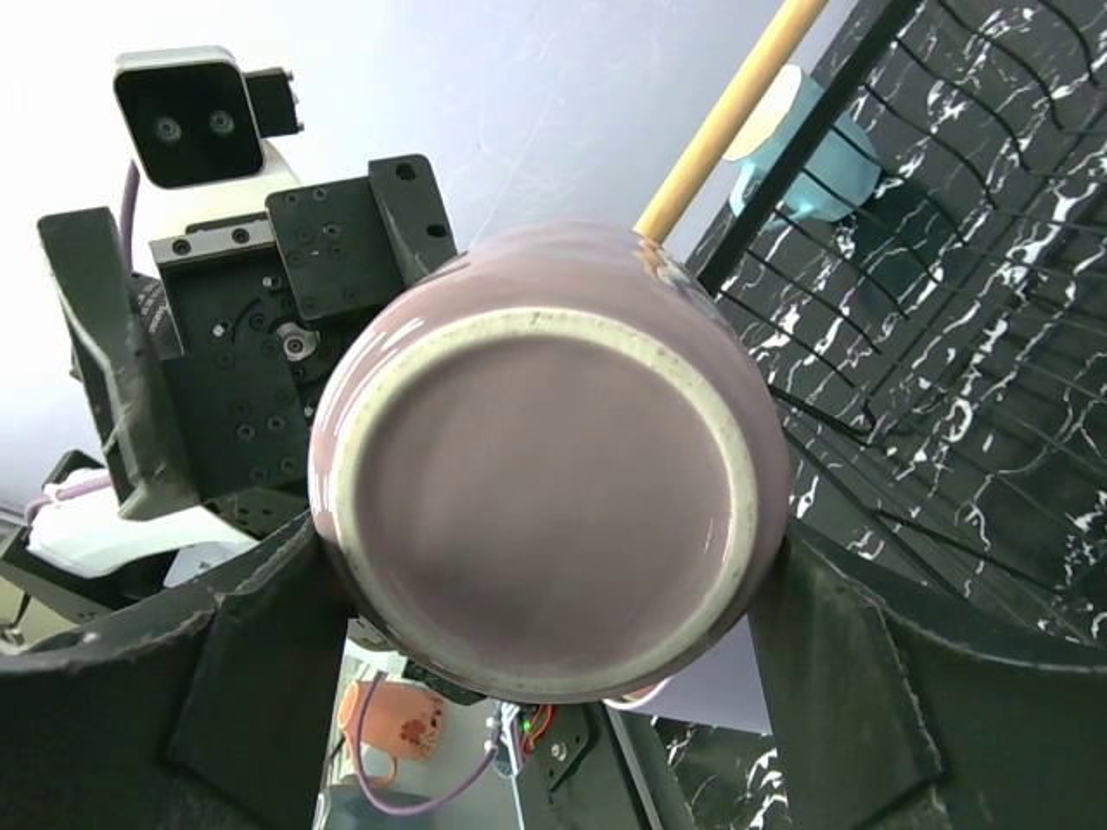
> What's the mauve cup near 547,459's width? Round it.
3 in
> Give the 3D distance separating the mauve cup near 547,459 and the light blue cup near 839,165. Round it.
20 in
